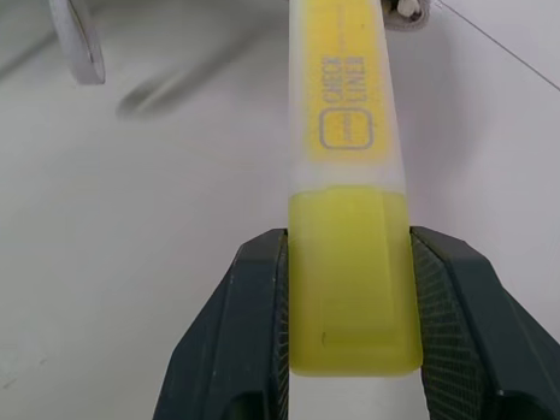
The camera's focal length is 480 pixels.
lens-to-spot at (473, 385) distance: 6.1 centimetres
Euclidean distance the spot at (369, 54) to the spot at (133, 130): 12.6 centimetres
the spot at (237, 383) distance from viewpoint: 6.1 centimetres
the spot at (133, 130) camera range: 20.9 centimetres
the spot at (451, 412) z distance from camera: 6.9 centimetres
